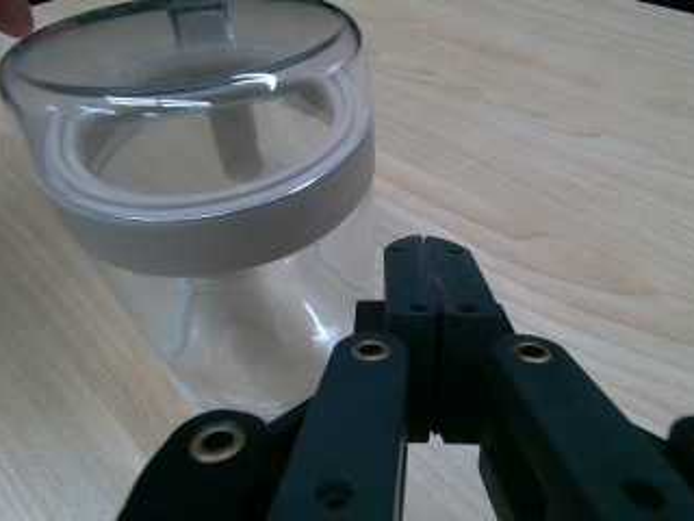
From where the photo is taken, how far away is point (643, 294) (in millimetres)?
186

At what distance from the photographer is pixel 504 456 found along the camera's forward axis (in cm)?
7.0

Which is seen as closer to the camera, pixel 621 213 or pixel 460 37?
pixel 621 213

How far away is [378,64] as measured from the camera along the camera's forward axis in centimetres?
33.3

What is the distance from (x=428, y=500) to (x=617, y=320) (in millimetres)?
103

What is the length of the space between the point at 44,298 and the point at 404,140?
18.9 cm

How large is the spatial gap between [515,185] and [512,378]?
0.191 meters

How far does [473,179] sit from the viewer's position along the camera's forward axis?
0.792 feet

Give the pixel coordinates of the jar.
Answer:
(200, 172)

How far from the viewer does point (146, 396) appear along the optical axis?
6.63 inches

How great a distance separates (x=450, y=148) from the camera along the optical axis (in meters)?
0.260

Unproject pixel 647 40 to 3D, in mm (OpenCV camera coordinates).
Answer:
(234, -172, 347)

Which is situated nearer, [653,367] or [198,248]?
[198,248]

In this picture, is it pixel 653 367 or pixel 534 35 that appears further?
pixel 534 35

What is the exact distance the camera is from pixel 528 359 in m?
0.069

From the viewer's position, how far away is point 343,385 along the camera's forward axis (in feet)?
0.215

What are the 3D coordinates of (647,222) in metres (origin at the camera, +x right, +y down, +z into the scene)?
(0.143, -0.018, 0.213)

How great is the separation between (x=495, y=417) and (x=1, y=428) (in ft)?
0.548
